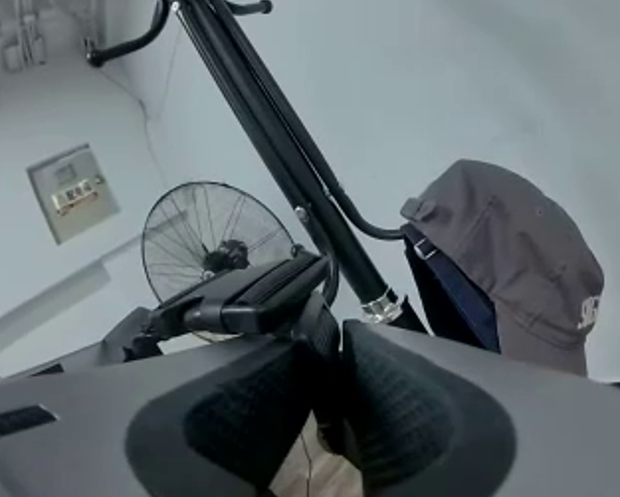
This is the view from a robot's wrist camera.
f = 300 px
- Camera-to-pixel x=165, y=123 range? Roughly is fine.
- 6 feet
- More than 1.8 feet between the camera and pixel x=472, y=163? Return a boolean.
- False
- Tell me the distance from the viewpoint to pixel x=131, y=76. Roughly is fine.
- 7 feet
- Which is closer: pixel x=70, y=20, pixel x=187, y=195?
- Pixel x=187, y=195
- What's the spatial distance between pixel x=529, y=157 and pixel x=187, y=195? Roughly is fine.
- 4 feet
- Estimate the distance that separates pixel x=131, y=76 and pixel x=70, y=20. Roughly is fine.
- 2 feet
